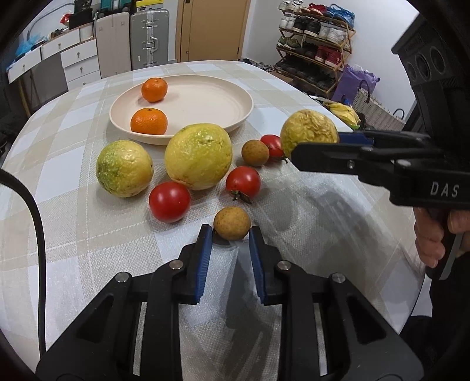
How far should the jaws open to grab the small brown fruit at x=232, y=224? Answer in centimetres. Just the number. 3
Which is nearer to us in this shot, the shoe rack at x=340, y=47 or the bumpy yellow fruit at x=307, y=126? bumpy yellow fruit
Please tell me the depth of the small brown fruit at x=232, y=224 as seen from the camera. Answer in centimetres. Just the number. 13
